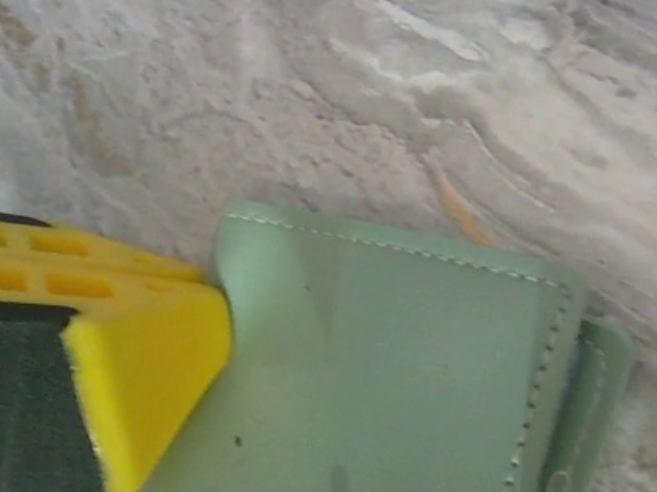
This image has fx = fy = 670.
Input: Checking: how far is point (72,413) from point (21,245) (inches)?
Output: about 1.4 in
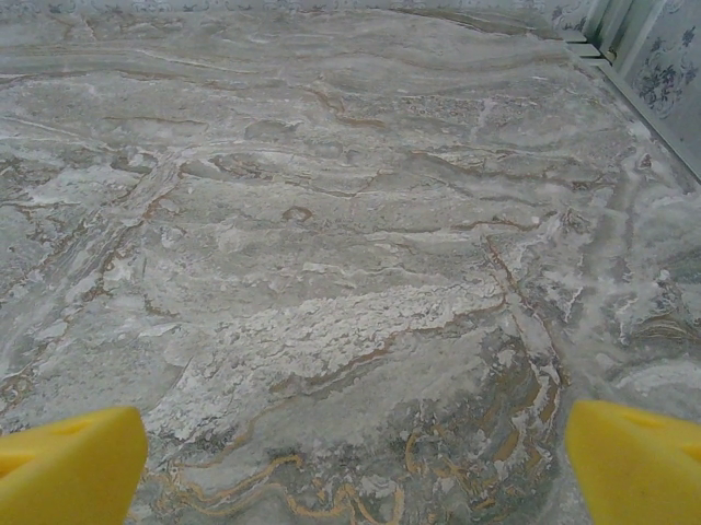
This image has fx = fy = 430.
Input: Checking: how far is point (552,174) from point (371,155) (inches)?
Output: about 4.2 in
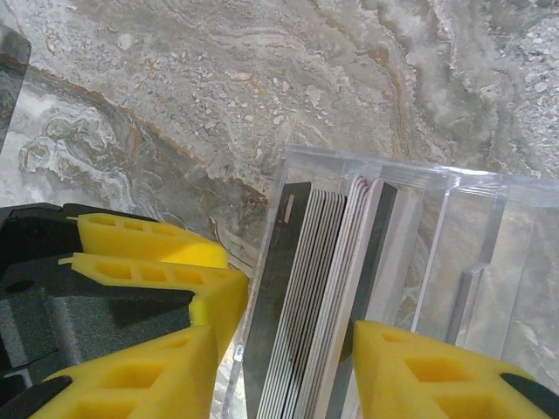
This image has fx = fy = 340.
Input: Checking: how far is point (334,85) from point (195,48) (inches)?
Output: about 3.3 in
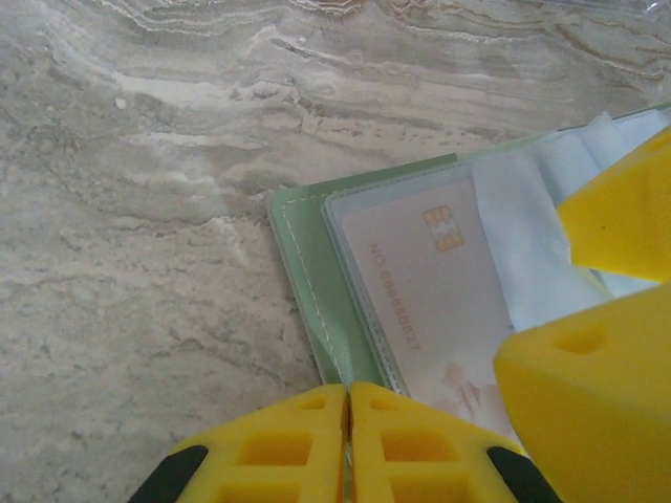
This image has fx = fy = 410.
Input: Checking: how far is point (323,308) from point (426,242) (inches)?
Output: about 1.3 in
